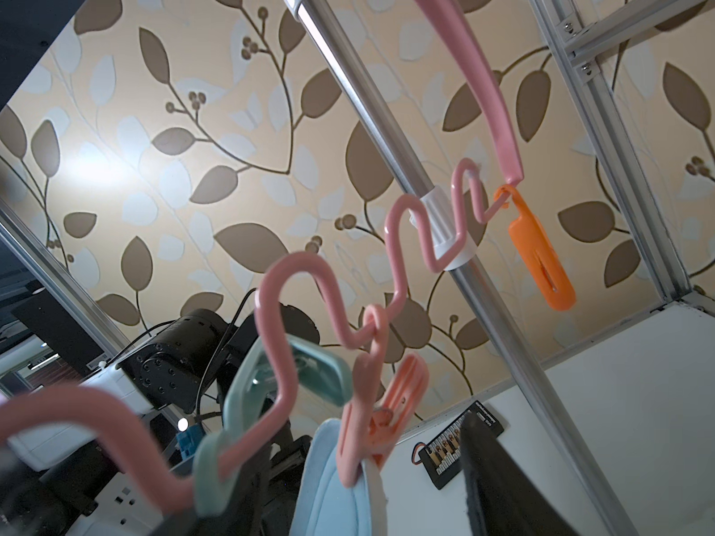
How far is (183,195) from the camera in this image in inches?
23.73

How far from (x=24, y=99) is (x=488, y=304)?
2.912 feet

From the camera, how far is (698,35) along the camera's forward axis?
29.6 cm

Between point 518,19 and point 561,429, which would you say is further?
point 518,19

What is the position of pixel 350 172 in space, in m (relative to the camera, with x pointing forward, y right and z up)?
(0.551, -0.012, 0.165)

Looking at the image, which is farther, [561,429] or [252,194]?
[252,194]

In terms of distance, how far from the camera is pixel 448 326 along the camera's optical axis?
616 mm

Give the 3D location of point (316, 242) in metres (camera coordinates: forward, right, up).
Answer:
(0.598, -0.080, 0.049)

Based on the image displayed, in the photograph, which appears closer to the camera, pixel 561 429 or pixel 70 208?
pixel 561 429

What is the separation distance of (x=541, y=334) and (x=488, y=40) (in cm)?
50.3

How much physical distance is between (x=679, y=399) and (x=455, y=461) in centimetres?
31.0

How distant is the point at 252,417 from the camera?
0.09 m

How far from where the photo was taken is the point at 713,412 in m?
0.35

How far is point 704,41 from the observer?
0.964ft

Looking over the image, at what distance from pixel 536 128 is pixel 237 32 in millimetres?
526

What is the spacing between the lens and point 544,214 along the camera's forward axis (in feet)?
1.74

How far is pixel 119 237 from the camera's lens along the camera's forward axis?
65.0cm
